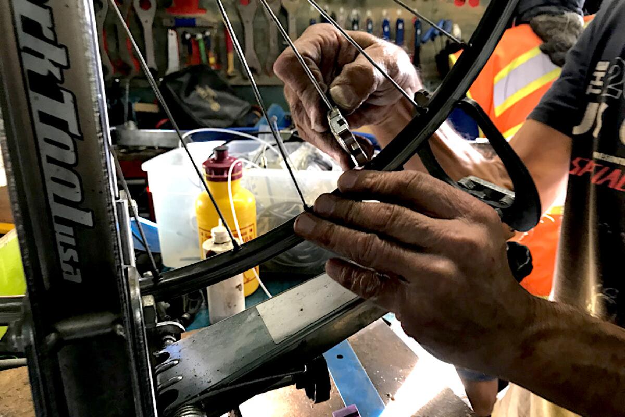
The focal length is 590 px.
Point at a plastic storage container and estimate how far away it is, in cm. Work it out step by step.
Location: (187, 188)
Endpoints: (155, 206), (338, 175)
Size in pixels = √((338 - 155)² + (206 - 175)²) = 186 px
Real size ≈ 33.6 cm
Depth = focal length · real size / size in pixels = 590 · 33.6 / 186 = 106.6 cm
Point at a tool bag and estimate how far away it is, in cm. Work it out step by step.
Location: (204, 99)
Endpoints: (162, 82), (255, 121)
Size in pixels = √((255 - 162)² + (121 - 82)²) = 101 px
Real size ≈ 26.5 cm
Depth = focal length · real size / size in pixels = 590 · 26.5 / 101 = 154.8 cm
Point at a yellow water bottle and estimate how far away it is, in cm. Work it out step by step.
Location: (223, 203)
Endpoints: (214, 149), (248, 294)
Size in pixels = √((248 - 214)² + (294 - 149)²) = 149 px
Real size ≈ 24.3 cm
Depth = focal length · real size / size in pixels = 590 · 24.3 / 149 = 96.2 cm
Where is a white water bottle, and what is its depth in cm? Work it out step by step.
Location: (228, 287)
Endpoints: (219, 221), (227, 317)
Size in pixels = √((227 - 219)² + (317 - 221)²) = 96 px
Real size ≈ 14.8 cm
Depth = focal length · real size / size in pixels = 590 · 14.8 / 96 = 91.0 cm
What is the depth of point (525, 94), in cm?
123.6
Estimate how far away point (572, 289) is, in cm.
79.3
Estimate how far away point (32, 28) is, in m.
0.406
